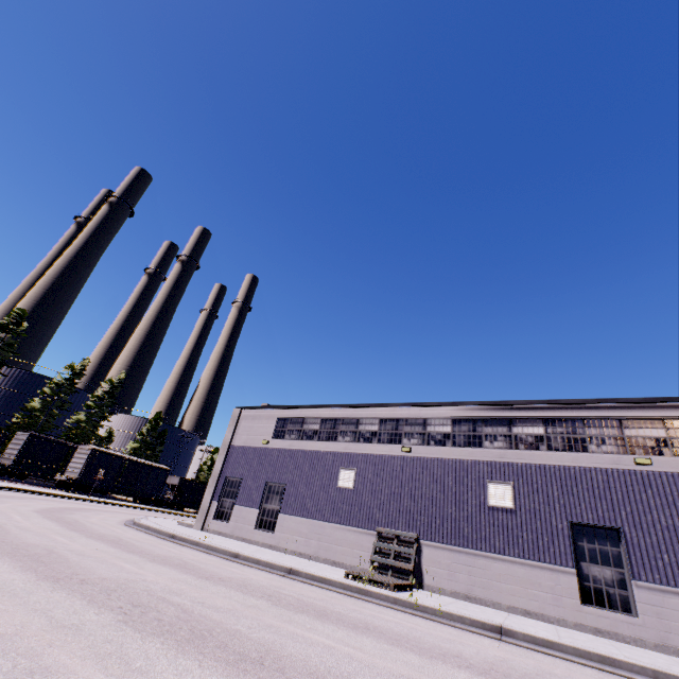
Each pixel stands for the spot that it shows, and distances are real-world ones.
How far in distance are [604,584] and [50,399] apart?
5898cm

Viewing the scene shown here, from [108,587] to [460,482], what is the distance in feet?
42.8

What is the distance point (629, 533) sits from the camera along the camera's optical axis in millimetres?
11602

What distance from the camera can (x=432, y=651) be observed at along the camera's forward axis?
650 cm

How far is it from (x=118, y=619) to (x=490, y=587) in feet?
42.2

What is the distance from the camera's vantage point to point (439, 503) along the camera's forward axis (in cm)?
1497

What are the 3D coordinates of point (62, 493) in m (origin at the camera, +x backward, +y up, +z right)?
(-31.52, -14.33, -25.75)

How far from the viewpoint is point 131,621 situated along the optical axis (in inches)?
195

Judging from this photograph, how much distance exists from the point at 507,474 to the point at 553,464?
178 centimetres

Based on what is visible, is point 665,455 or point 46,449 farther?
point 46,449

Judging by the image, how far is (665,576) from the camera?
10.7 meters

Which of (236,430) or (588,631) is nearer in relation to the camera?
(588,631)

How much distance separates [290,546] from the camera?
57.0 feet

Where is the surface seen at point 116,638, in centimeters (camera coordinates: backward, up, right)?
(-429, -377, -282)

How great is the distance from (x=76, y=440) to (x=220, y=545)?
4396 centimetres

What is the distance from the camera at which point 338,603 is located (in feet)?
30.4

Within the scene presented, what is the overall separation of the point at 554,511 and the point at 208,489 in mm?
19119

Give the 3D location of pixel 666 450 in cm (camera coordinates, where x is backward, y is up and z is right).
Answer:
(-1230, -402, 1186)

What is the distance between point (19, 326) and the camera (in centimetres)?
4466

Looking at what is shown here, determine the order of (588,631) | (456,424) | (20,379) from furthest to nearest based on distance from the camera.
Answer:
(20,379), (456,424), (588,631)

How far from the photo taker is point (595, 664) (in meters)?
7.85

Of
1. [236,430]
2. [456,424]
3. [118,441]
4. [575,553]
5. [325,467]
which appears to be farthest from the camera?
[118,441]

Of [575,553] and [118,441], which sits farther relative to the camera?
[118,441]
